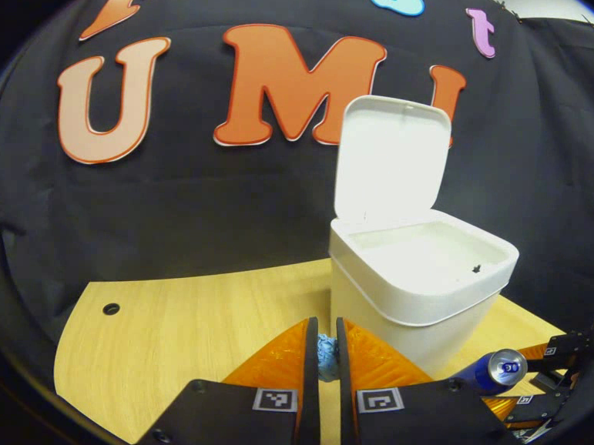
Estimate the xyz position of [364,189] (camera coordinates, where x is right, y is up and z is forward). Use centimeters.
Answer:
(9.1, 5.2, 32.6)

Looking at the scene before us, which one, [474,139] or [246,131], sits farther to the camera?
[474,139]

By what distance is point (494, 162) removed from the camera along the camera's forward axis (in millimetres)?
619

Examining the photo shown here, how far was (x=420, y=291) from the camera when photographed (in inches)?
7.28

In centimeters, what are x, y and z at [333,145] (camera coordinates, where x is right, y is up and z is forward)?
(8.2, 20.1, 53.2)

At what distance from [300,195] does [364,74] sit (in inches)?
14.18

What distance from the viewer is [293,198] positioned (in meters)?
0.580

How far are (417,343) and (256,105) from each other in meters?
0.518

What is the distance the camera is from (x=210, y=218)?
0.541 m

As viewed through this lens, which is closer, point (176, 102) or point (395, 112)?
point (395, 112)

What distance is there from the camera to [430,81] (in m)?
0.474

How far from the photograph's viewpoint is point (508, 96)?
48.9 centimetres

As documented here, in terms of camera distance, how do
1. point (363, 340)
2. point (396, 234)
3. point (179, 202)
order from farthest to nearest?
point (179, 202) > point (396, 234) > point (363, 340)

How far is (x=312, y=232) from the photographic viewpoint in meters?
0.652

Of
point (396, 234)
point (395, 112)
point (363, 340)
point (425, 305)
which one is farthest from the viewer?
point (396, 234)

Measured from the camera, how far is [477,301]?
20.8 centimetres

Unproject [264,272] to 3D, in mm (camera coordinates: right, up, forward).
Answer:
(-93, -158, 676)

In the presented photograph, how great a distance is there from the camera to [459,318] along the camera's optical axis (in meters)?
0.214

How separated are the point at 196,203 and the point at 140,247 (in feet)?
0.669

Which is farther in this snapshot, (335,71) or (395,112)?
(335,71)

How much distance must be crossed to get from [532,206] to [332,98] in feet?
2.334

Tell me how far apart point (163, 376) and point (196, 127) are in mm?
563

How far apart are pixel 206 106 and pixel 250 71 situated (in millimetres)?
115
